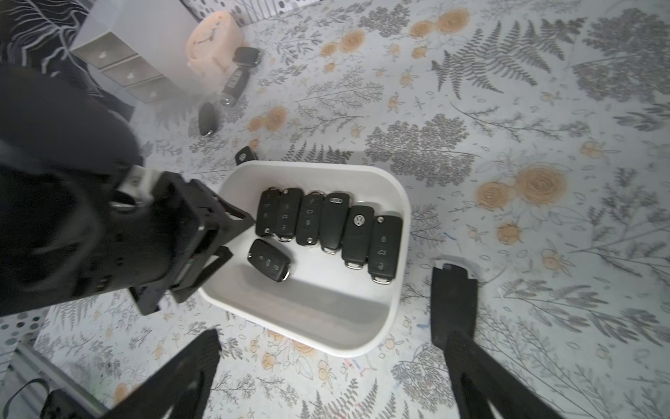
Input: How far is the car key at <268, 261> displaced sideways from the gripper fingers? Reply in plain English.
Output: The left-right offset of the car key at <268, 261> with respect to the end effector is 8.3 centimeters left.
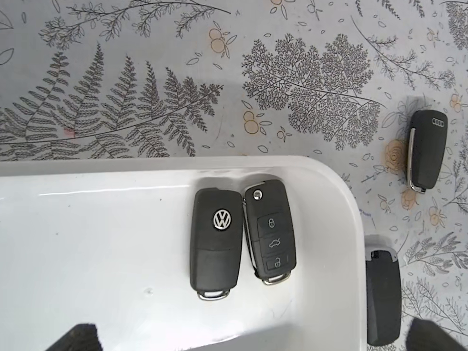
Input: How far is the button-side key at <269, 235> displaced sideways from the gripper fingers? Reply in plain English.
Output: The left-right offset of the button-side key at <269, 235> with respect to the end effector is 1.5 centimeters right.
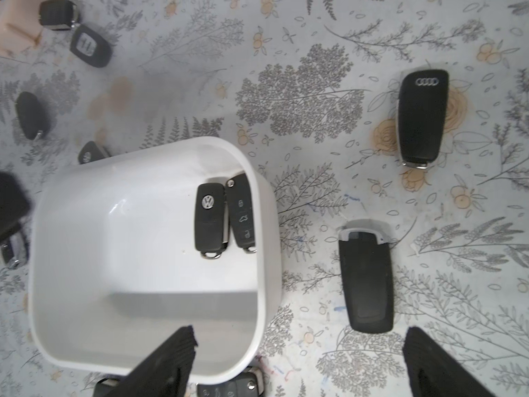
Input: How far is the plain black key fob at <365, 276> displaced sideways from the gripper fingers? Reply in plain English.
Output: The left-right offset of the plain black key fob at <365, 276> with respect to the end effector is 5.1 centimeters right.
